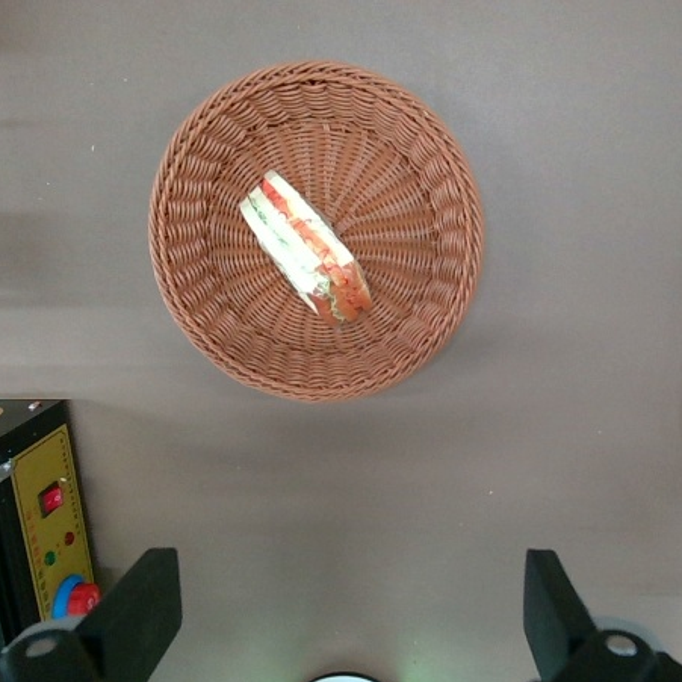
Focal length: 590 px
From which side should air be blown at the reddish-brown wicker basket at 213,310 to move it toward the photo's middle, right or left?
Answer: left
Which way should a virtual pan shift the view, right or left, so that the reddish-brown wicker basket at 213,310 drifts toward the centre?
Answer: left
